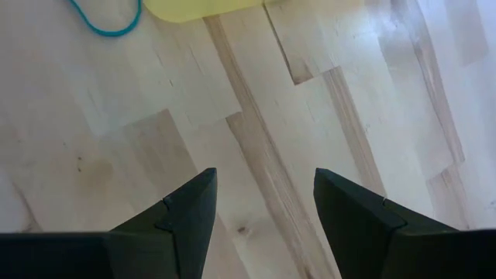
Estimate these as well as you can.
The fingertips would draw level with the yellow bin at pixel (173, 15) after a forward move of 8 centimetres.
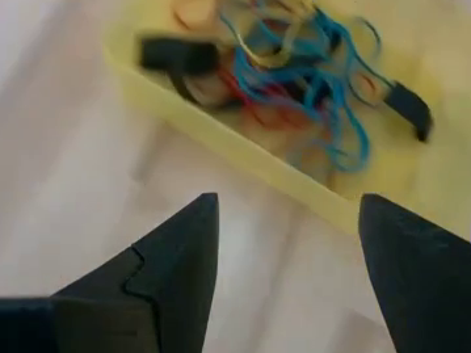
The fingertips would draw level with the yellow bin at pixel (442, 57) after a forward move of 29 centimetres.
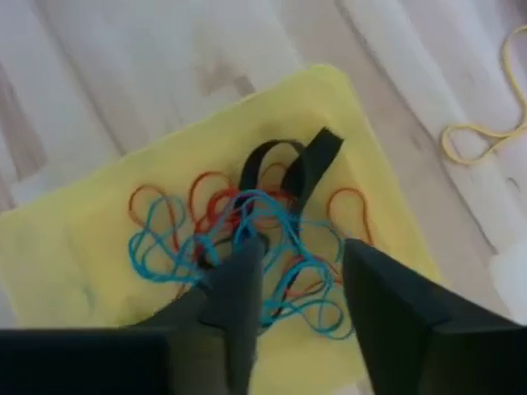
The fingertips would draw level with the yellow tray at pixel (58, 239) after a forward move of 17 centimetres.
